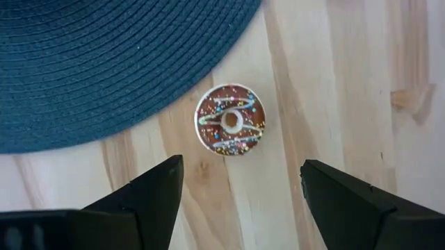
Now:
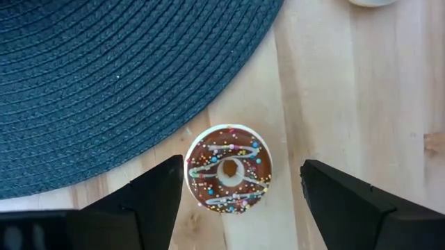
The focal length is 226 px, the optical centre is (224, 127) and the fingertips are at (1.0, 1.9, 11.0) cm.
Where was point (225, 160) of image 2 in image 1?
[228, 113]
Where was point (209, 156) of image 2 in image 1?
[214, 107]
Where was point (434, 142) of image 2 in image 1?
[399, 98]
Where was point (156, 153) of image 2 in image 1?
[171, 112]
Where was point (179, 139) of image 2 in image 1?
[188, 100]
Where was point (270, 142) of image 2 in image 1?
[263, 99]
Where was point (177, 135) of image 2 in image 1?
[187, 97]
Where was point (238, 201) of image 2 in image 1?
[238, 144]
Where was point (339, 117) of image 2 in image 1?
[319, 78]
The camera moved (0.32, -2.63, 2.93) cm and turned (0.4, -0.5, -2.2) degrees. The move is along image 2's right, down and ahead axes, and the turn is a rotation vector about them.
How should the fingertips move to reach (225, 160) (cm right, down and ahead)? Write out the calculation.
In image 1: (228, 113)
Lens distortion: small
Corrected for the turn = (228, 113) rotated by (-0.4, 0.5, 2.2) degrees = (230, 115)
Shift in y = 115 − 160 = -45 px
Pixels from centre = 115 − 127 = -12 px
Depth = (focal length × move down − pixels from centre × move ahead) / shift = (226 × (-2.63) − (-12) × 2.93) / (-45) = (-594.38 − (-35.16)) / (-45) = -559.22 / (-45) = 12.4 cm
Right of the camera = (x − centre x) × depth / focal length = (225 − 224) × 12.4 / 226 = 0.1 cm
Down from the camera = (y − centre y) × depth / focal length = (160 − 127) × 12.4 / 226 = 1.8 cm
Offset = (right, down, depth) − fingertips = (0.1, 1.8, 12.4) − (1.0, 1.9, 11.0) = (-0.9, -0.1, 1.4) cm
Between the fingers? maybe
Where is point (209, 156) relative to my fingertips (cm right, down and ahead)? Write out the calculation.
In image 1: (214, 107)
Lens distortion: small
Corrected for the turn = (214, 107) rotated by (-0.4, 0.5, 2.2) degrees = (217, 108)
Shift in y = 108 − 156 = -48 px
Pixels from centre = 108 − 127 = -19 px
Depth = (focal length × move down − pixels from centre × move ahead) / shift = (226 × (-2.63) − (-19) × 2.93) / (-48) = (-594.38 − (-55.67)) / (-48) = -538.71 / (-48) = 11.2 cm
Right of the camera = (x − centre x) × depth / focal length = (209 − 224) × 11.2 / 226 = -0.7 cm
Down from the camera = (y − centre y) × depth / focal length = (156 − 127) × 11.2 / 226 = 1.4 cm
Offset = (right, down, depth) − fingertips = (-0.7, 1.4, 11.2) − (1.0, 1.9, 11.0) = (-1.7, -0.5, 0.2) cm
Between the fingers? yes
